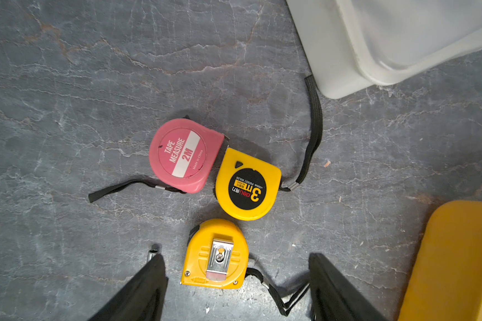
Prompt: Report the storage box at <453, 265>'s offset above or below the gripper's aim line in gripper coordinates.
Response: The TCP, moving up or down in the gripper frame to center on the storage box at <453, 265>, needs to go 2.8 inches down.

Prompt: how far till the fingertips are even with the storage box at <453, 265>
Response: 2.0 inches more.

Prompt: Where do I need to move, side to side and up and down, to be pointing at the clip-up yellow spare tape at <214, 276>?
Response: Move 0.7 inches left and 2.8 inches down to align with the clip-up yellow spare tape at <214, 276>.

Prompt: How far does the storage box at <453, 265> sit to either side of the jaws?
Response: About 8.1 inches right, I think.

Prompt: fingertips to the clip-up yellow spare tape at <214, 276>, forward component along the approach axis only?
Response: About 1.6 inches, forward only.

